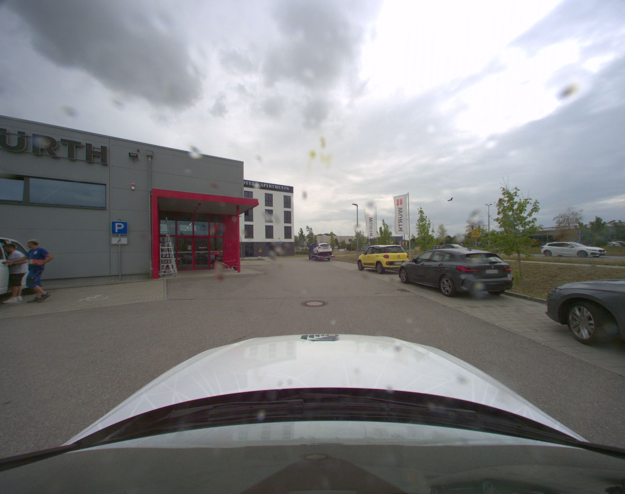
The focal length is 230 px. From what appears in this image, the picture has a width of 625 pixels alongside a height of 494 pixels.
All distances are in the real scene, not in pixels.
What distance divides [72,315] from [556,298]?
31.9 feet

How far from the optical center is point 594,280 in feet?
11.9

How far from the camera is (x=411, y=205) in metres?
22.4

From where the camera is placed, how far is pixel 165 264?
41.4 ft

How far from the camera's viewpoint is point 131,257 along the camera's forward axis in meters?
11.3

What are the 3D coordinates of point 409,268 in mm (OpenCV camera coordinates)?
(3681, 907, 9255)

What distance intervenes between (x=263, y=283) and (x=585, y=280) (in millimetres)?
8869

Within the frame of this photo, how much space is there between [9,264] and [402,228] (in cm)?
2410

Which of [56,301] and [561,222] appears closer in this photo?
[56,301]

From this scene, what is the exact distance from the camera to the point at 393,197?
2395cm

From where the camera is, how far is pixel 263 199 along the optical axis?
1817 inches

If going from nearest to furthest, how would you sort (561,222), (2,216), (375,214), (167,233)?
(2,216), (167,233), (375,214), (561,222)

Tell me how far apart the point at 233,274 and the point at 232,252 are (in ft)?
16.6

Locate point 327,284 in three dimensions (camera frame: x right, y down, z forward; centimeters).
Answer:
(41, 154, 929)

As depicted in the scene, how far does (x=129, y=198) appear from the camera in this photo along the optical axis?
1130 cm

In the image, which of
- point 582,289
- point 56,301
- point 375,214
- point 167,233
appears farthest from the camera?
point 375,214

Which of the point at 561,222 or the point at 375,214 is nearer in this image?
the point at 375,214

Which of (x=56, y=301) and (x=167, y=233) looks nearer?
(x=56, y=301)

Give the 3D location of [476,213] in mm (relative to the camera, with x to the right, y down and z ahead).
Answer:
(33329, -6677, 48858)

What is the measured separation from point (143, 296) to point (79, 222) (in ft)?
20.7

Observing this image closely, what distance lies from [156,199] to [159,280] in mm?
3877

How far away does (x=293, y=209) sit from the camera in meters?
49.7

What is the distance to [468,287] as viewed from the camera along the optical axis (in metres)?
6.52
